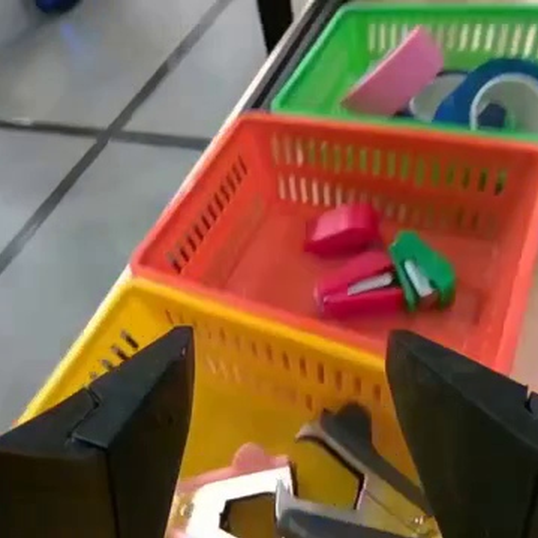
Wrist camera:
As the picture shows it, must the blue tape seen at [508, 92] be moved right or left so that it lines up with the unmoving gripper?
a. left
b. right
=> a
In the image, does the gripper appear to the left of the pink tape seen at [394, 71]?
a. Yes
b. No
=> a
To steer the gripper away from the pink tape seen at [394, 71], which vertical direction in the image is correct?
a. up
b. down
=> b
